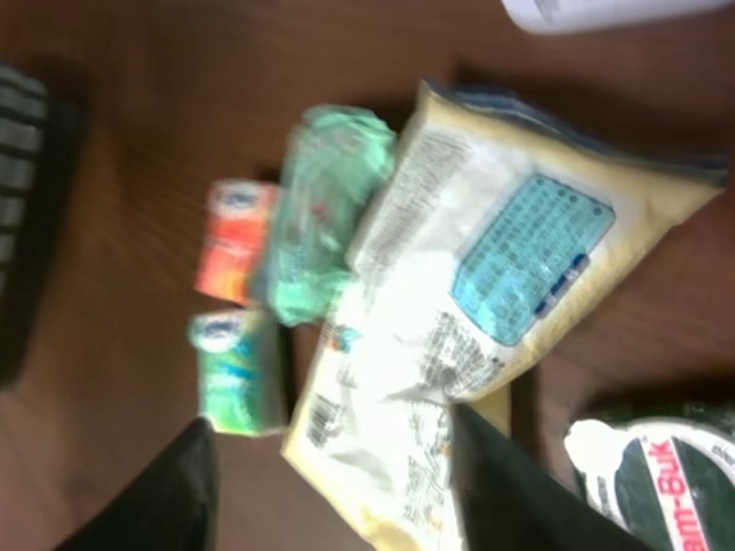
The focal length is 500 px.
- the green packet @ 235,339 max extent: 0.070 metres.
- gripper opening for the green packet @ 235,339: 0.047 metres.
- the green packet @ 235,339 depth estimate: 0.277 metres.
